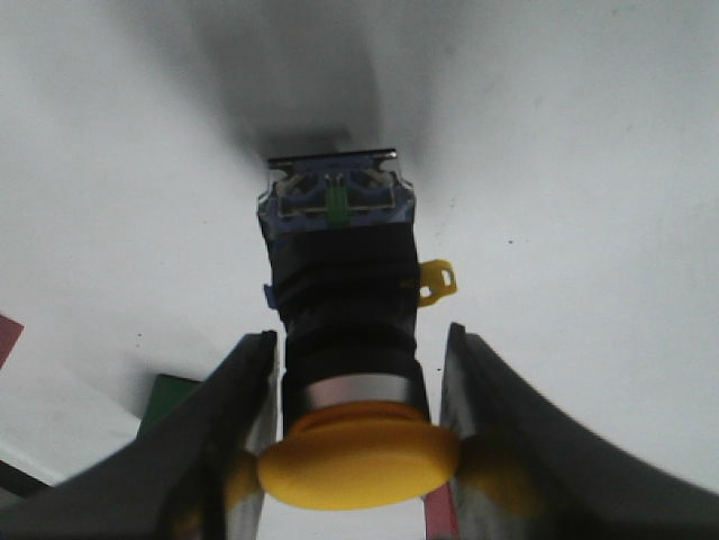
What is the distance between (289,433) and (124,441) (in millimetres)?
210

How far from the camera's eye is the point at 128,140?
14.2 cm

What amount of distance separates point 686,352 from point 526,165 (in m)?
0.11

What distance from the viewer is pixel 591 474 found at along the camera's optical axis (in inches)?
2.60

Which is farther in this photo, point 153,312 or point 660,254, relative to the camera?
point 153,312

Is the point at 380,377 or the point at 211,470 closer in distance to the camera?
the point at 211,470

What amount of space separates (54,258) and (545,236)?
0.15 metres

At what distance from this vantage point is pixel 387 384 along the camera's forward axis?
9.6cm

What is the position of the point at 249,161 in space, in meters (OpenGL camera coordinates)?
(-0.029, 0.022, -0.144)

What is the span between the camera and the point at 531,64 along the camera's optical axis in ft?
0.40

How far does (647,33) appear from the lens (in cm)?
11.5

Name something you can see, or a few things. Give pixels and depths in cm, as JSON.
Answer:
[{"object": "yellow cap", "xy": [360, 459], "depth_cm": 8.7}, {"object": "bluish base block", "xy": [335, 201], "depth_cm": 12.4}]

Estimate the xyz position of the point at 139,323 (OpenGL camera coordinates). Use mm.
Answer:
(-79, -28, -200)

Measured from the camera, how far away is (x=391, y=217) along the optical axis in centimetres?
12.2

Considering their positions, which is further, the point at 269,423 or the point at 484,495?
the point at 269,423

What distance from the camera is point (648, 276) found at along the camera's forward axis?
0.549ft

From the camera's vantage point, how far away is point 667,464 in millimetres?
257

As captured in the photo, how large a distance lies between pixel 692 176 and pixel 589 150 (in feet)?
0.09
